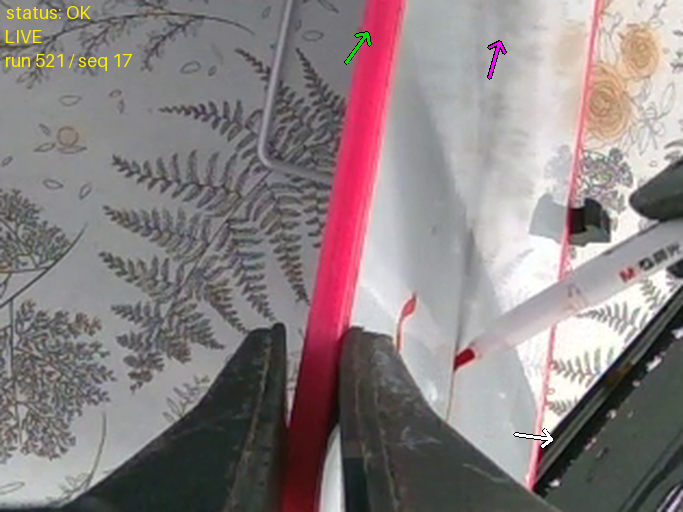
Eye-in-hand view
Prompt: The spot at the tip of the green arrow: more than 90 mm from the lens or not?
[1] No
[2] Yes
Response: 2

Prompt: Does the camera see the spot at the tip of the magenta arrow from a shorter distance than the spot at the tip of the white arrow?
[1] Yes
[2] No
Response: 1

